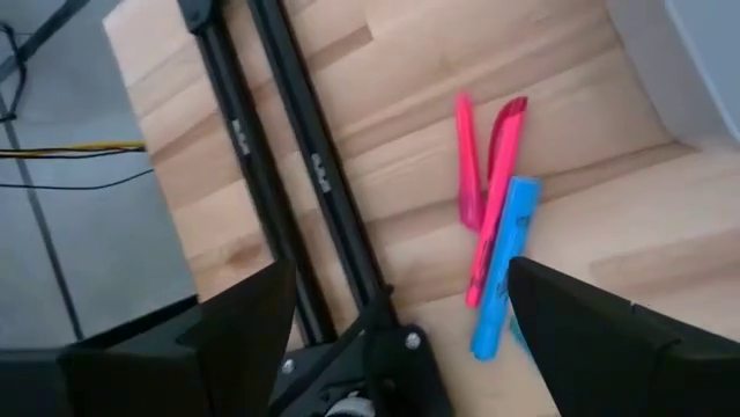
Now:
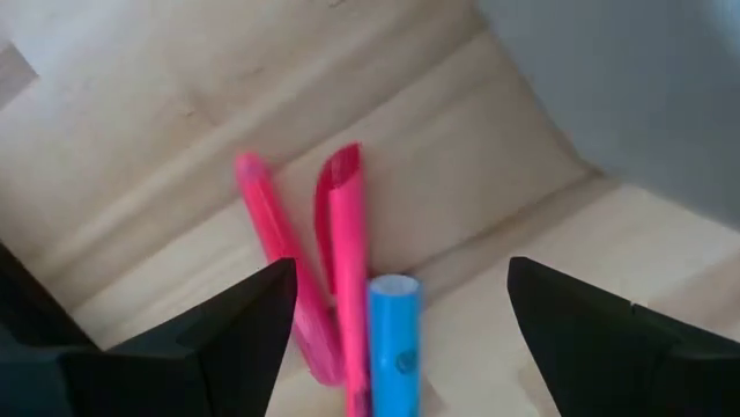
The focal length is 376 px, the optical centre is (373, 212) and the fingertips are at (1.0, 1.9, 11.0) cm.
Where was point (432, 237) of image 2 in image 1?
[558, 160]
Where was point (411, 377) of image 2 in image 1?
[524, 229]
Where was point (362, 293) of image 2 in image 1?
[506, 183]
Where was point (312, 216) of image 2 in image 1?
[490, 133]
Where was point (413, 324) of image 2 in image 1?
[533, 202]
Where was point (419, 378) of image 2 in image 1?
[527, 238]
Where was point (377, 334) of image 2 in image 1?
[508, 203]
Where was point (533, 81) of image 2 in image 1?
[644, 81]
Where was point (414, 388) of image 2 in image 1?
[524, 237]
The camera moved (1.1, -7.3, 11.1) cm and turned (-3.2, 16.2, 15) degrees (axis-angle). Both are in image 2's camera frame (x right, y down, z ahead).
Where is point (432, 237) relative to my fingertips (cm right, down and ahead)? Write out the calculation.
Match in image 1: (558, 160)
Lens distortion: small
Without the rotation = (558, 160) rotated by (3.2, -16.2, -15) degrees = (421, 114)
Shift in y = 114 - 237 = -123 px
Pixels from centre = 114 - 212 = -98 px
Depth = (focal length * move down - pixels from centre * move ahead) / shift = (376 * (-7.3) - (-98) * 11.1) / (-123) = (-2744.8 - (-1087.8)) / (-123) = -1657 / (-123) = 13.5 cm
Right of the camera = (x - centre x) * depth / focal length = (432 - 373) * 13.5 / 376 = 2.1 cm
Down from the camera = (y - centre y) * depth / focal length = (237 - 212) * 13.5 / 376 = 0.9 cm
Offset = (right, down, depth) - fingertips = (2.1, 0.9, 13.5) - (1.0, 1.9, 11.0) = (1.1, -1.0, 2.5) cm
Between the fingers? no
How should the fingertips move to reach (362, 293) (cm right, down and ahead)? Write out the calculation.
Match in image 1: (506, 183)
Lens distortion: small
Without the rotation = (506, 183) rotated by (3.2, -16.2, -15) degrees = (382, 145)
Shift in y = 145 - 293 = -148 px
Pixels from centre = 145 - 212 = -67 px
Depth = (focal length * move down - pixels from centre * move ahead) / shift = (376 * (-7.3) - (-67) * 11.1) / (-148) = (-2744.8 - (-743.7)) / (-148) = -2001.1 / (-148) = 13.5 cm
Right of the camera = (x - centre x) * depth / focal length = (362 - 373) * 13.5 / 376 = -0.4 cm
Down from the camera = (y - centre y) * depth / focal length = (293 - 212) * 13.5 / 376 = 2.9 cm
Offset = (right, down, depth) - fingertips = (-0.4, 2.9, 13.5) - (1.0, 1.9, 11.0) = (-1.4, 1.0, 2.5) cm
Between the fingers? no
